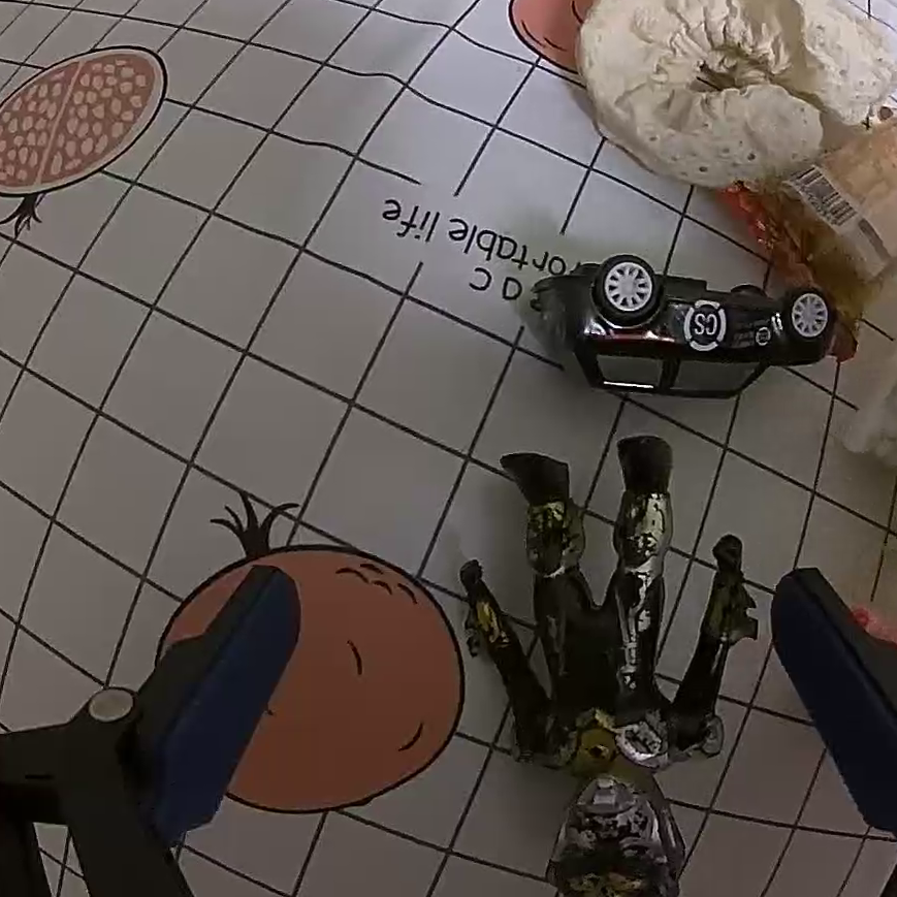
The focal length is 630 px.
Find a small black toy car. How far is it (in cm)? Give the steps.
Location: (634, 327)
Edge pixels: (675, 394), (686, 277)
Size in pixels = √((686 − 675)² + (394 − 277)²) = 118 px
Real size ≈ 2.5 cm
Depth = focal length × real size ÷ size in pixels = 630 × 2.5 ÷ 118 = 13.3 cm
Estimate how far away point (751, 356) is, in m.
0.132
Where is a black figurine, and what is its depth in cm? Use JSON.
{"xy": [605, 723], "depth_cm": 10.4}
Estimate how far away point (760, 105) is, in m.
0.158
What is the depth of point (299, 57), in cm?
16.3
